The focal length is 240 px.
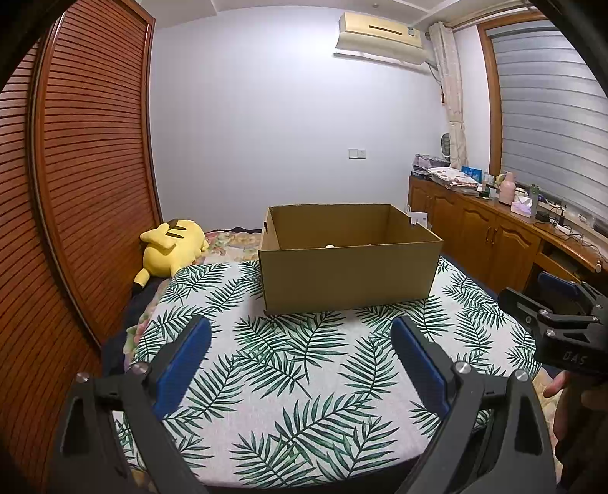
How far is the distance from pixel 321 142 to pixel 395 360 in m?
1.994

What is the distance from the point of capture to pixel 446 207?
1.676m

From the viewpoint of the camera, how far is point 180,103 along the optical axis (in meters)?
1.595

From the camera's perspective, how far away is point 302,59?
159.9 centimetres

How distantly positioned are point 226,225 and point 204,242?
3.341 ft

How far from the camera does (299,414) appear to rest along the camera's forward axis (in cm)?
22.0

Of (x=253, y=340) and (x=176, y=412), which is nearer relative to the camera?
(x=176, y=412)

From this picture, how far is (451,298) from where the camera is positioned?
397mm

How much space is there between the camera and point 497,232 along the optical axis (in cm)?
113.9

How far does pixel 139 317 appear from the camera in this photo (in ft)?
2.031

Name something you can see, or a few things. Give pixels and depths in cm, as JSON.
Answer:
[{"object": "palm-leaf bedspread", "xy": [304, 381], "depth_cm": 26.5}, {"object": "open brown cardboard box", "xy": [350, 279], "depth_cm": 36.5}]

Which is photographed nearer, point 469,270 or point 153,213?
point 153,213

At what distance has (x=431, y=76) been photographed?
1.730 meters

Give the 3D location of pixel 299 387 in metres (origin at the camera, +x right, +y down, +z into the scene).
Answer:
(-0.006, 0.174, 0.257)

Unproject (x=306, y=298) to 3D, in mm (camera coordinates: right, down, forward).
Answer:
(4, 83, 374)

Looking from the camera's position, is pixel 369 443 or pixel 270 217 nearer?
pixel 369 443

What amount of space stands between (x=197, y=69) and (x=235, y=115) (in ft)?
1.998

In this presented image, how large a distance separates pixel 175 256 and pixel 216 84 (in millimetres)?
1612
